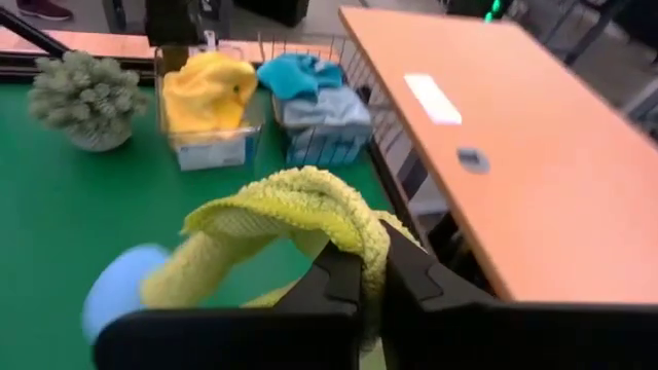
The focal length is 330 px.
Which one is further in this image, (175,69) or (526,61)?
(526,61)

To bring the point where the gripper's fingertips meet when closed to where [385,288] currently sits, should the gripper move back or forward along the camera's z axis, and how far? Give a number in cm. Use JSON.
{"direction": "back", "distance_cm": 3.0}

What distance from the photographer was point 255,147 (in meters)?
0.572

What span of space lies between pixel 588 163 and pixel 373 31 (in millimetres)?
680

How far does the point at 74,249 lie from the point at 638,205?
1.083 metres

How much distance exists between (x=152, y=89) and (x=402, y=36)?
2.419ft

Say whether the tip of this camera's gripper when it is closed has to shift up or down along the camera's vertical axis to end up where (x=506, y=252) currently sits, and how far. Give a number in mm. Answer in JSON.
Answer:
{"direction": "down", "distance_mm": 100}

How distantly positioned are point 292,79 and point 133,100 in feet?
0.828

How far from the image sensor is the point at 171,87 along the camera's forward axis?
515 millimetres

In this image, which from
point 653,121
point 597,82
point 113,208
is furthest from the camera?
point 597,82

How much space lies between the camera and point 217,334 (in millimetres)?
34

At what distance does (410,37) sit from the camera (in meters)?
1.043

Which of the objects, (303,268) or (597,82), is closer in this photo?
(303,268)

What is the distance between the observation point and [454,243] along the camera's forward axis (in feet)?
3.265

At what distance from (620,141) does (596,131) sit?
65 millimetres

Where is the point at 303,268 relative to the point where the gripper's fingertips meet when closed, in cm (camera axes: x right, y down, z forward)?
(-4.6, 10.8, 38.9)

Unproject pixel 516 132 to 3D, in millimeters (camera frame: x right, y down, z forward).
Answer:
(471, -130, 826)

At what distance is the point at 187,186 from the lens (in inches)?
21.52

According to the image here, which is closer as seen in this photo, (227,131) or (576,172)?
(227,131)

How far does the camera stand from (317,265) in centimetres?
7.4

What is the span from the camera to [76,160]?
1.756ft

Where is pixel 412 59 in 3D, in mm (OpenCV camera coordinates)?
(243, -358, 952)

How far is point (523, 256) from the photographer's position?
57.7cm

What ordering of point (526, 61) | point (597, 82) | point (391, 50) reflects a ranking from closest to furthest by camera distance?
point (391, 50) → point (526, 61) → point (597, 82)

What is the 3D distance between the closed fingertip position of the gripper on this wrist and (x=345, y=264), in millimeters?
36

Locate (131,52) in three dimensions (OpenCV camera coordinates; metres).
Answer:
(-0.428, -0.286, 0.719)

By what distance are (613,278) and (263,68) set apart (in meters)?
0.724
